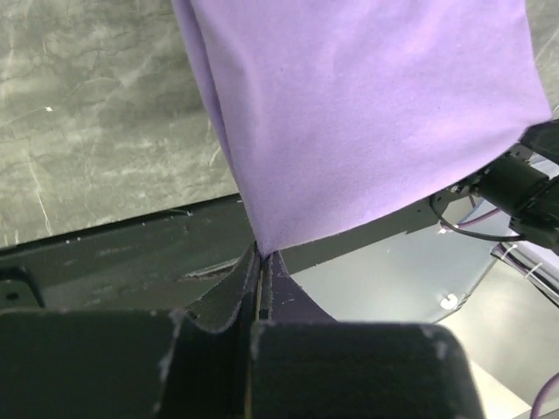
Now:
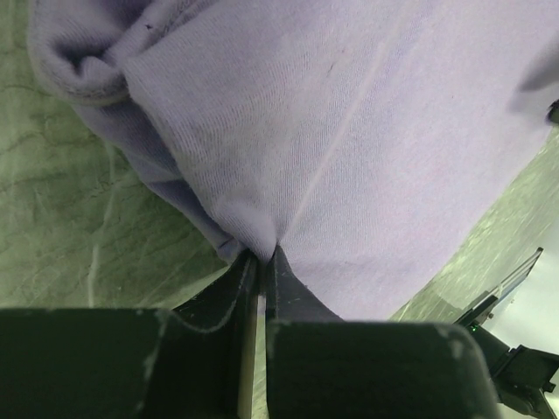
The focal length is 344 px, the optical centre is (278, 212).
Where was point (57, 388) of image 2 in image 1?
on the gripper
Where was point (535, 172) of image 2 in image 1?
out of view
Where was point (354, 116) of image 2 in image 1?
out of view
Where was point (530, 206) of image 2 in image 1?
out of view
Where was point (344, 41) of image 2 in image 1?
out of view
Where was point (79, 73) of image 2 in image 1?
out of view
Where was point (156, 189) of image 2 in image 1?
moved
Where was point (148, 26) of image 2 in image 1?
out of view
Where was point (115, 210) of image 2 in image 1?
moved
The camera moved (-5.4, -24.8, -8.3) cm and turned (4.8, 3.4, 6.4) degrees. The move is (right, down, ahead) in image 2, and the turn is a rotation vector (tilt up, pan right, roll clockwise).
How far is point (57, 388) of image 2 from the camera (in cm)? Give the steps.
Match in image 1: it moves with the camera, so can't triangulate
Depth: about 3.0 cm
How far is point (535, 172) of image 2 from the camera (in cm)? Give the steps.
Match in image 1: out of view, so can't triangulate
Depth: about 37.9 cm
